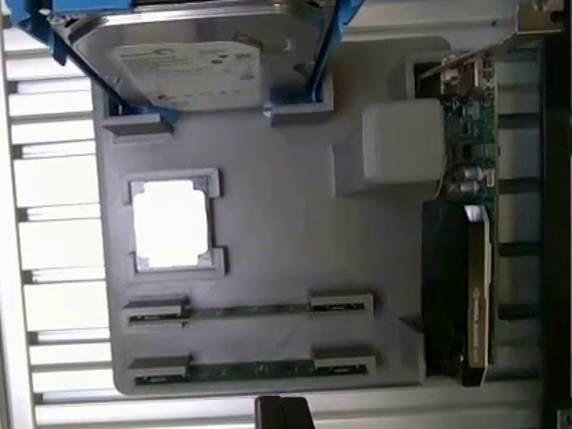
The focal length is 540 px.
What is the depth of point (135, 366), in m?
0.322
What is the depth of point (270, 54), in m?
0.226
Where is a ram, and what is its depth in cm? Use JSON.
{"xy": [250, 364], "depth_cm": 33.3}
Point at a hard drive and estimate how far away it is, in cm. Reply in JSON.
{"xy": [200, 58], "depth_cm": 22.6}
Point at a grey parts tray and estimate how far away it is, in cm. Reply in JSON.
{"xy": [269, 255], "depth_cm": 33.2}
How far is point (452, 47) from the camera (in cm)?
32.9
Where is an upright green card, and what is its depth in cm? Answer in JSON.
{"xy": [465, 141], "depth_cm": 26.6}
